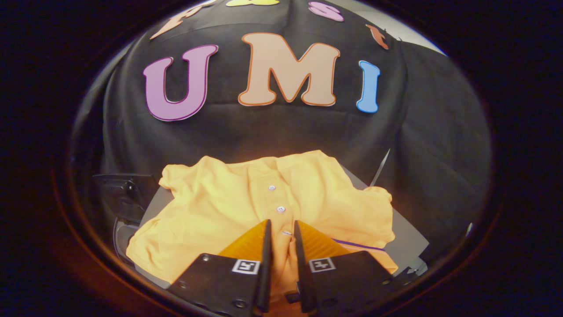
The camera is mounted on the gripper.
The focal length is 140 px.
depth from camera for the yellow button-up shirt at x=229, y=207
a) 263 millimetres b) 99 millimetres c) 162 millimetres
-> c)
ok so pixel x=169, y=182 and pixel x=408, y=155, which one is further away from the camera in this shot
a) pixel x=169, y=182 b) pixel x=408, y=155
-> b)
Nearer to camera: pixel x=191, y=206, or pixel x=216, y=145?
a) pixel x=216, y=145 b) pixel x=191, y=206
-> b)
